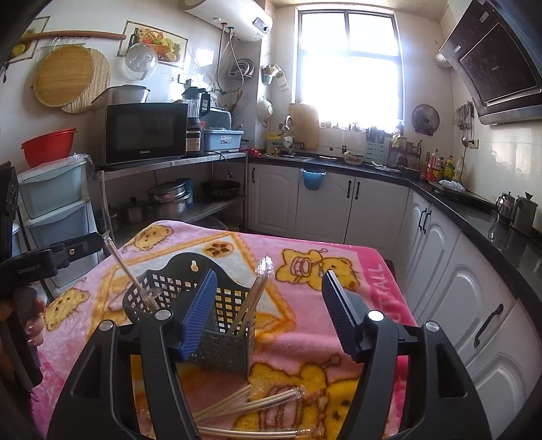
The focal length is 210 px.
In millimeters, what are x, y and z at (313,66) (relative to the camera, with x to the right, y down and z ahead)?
(475, -1665, 1716)

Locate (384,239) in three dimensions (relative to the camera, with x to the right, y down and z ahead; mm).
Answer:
(865, 124, 1386)

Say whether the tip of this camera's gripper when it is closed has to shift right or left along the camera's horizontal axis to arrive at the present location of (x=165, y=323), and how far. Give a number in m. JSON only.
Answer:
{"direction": "left", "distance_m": 0.042}

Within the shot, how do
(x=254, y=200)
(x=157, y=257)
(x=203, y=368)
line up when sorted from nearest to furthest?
(x=203, y=368), (x=157, y=257), (x=254, y=200)

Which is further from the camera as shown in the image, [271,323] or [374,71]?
[374,71]

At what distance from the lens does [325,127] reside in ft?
6.048

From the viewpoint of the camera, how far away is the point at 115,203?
3.285 feet

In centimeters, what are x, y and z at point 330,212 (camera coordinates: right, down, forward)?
(45.8, -7.9, 150.3)

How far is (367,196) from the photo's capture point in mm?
1350

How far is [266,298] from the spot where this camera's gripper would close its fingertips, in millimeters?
308

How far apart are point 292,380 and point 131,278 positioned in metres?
0.271

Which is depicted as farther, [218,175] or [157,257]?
[218,175]

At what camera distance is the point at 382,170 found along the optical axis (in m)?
1.393

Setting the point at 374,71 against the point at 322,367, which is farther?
the point at 374,71

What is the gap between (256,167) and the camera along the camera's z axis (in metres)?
1.638

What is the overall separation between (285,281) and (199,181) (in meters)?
1.443

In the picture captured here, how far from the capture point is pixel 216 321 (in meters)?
0.283

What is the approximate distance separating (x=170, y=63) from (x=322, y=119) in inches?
59.50

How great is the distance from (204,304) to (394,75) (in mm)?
2390

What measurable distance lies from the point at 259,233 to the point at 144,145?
4.175 ft

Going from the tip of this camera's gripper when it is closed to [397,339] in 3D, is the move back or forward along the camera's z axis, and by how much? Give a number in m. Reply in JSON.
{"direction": "back", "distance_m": 0.072}

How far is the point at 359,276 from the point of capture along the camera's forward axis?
0.488 m

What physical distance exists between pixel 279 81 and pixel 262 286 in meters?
2.219

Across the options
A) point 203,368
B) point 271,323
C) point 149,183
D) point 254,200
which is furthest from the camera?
point 254,200

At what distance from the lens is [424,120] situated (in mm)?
1329

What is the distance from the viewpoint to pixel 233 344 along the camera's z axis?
0.209 m

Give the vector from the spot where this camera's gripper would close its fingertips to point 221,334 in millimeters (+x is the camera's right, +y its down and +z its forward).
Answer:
(-54, 88, 76)
